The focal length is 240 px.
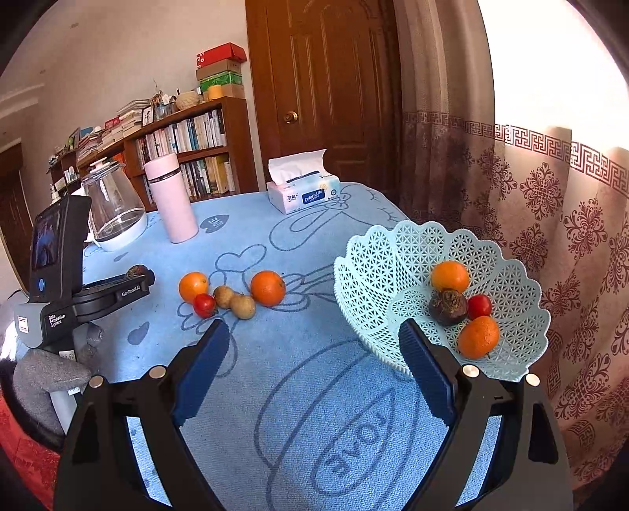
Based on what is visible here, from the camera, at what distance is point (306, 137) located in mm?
1201

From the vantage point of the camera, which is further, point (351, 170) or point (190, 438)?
point (351, 170)

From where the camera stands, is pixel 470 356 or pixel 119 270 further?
pixel 119 270

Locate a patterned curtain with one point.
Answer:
[550,220]

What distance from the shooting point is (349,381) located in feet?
0.572

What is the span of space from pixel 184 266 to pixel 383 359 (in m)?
0.315

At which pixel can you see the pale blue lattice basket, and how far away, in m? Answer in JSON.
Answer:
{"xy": [393, 267], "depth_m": 0.264}

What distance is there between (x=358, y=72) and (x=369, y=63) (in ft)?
0.278

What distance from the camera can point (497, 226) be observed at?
493 mm

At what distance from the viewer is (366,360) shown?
7.49 inches

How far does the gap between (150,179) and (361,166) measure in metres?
1.123

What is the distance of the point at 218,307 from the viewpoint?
0.259 meters

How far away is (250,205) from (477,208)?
31.03 inches

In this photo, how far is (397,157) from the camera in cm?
117.2

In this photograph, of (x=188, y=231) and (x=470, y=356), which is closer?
(x=470, y=356)

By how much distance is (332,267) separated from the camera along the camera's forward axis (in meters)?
0.302

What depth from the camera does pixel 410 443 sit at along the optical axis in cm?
12.0

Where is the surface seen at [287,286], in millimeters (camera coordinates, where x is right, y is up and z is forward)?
(-29, -34, 281)

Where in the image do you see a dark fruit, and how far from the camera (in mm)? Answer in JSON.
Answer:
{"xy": [448, 307], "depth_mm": 196}

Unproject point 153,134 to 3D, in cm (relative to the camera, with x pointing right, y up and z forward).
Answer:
(-98.0, 75.7, 110.9)
